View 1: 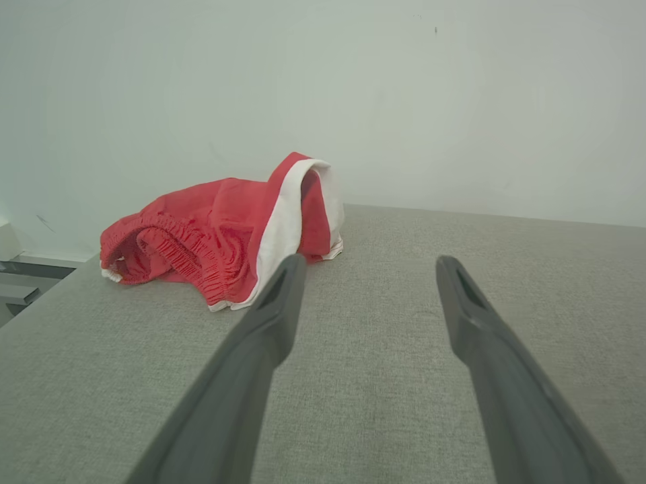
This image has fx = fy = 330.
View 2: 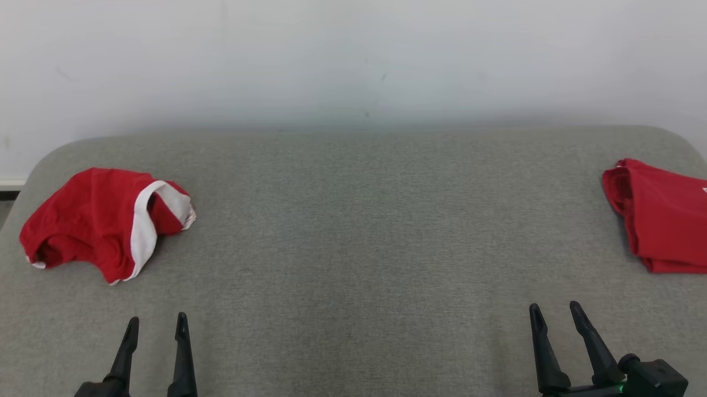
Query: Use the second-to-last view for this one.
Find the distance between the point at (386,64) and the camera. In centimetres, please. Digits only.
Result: 54.3
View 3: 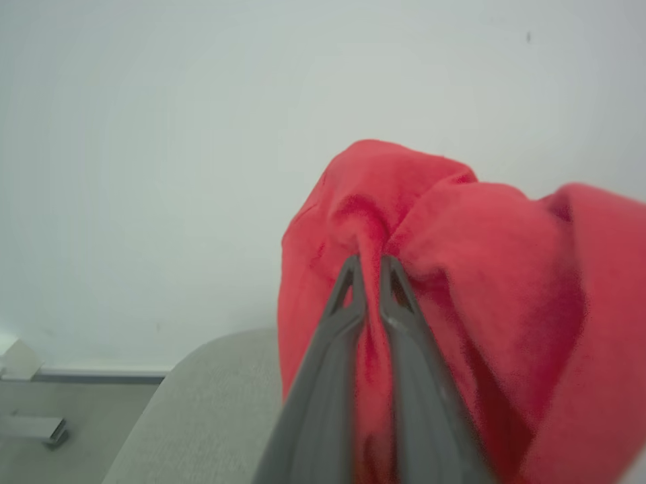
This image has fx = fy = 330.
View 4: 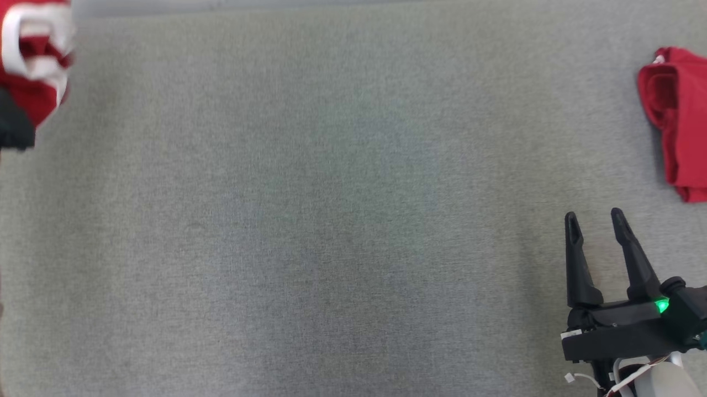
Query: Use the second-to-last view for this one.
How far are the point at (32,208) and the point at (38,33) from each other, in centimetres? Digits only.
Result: 26.4
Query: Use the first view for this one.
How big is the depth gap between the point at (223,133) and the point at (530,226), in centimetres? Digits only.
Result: 23.9
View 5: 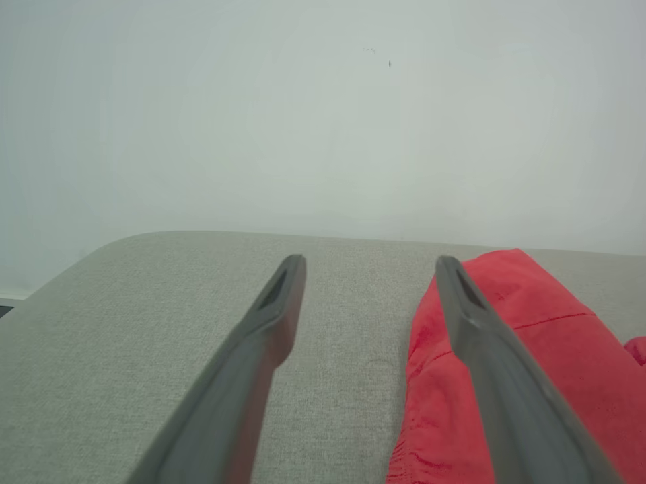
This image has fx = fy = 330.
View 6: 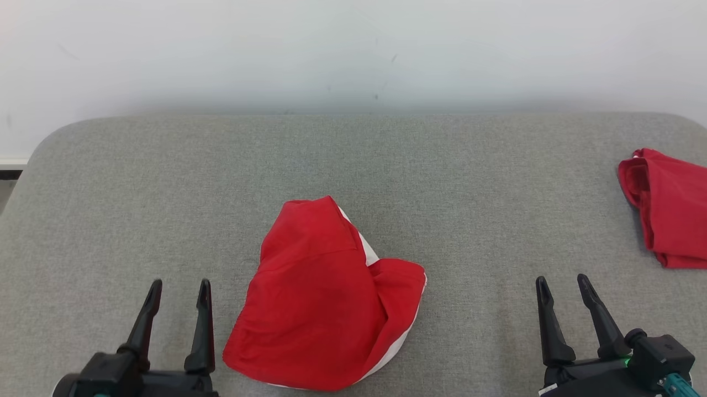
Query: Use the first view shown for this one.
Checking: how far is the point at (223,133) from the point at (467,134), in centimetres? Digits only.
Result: 46.2
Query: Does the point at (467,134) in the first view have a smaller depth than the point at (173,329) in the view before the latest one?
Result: no
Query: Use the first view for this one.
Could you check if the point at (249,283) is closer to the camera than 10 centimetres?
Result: no
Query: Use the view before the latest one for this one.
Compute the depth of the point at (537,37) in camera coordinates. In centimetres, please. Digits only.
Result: 49.5
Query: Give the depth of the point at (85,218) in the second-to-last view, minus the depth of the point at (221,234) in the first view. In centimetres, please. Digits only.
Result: 40.7
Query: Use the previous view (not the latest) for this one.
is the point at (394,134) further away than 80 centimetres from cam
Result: no
